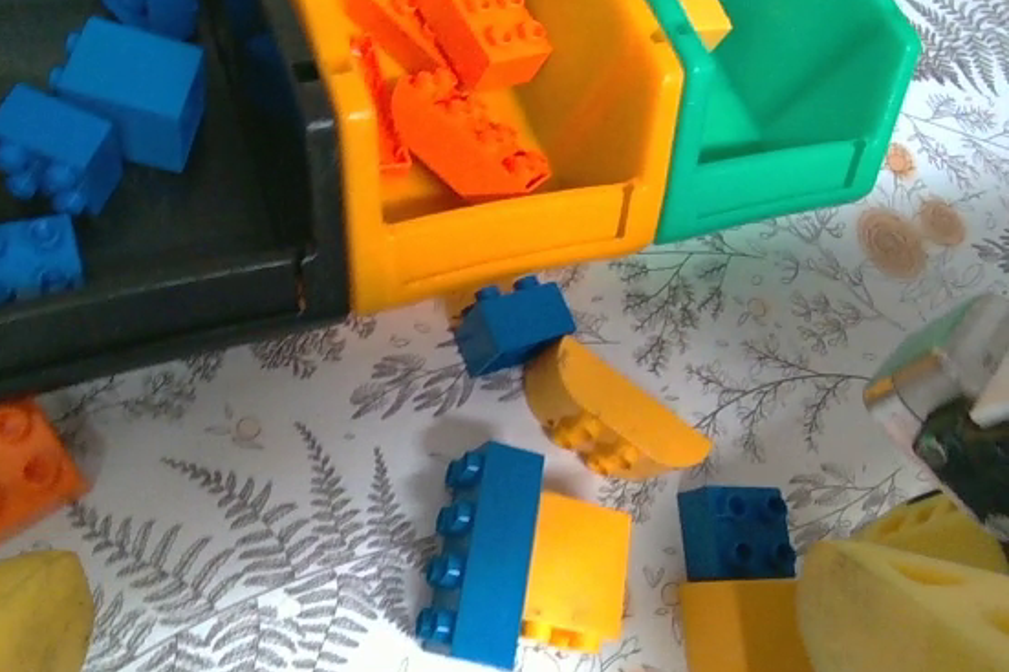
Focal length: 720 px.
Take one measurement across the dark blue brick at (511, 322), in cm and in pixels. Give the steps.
Physical size ≈ 4.2 cm
Opposite edges: (456, 341), (565, 305)
Size in pixels = √((565 − 456)² + (341 − 305)²) = 115 px
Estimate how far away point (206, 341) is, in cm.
21.2
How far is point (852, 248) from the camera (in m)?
0.34
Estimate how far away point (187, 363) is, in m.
0.24
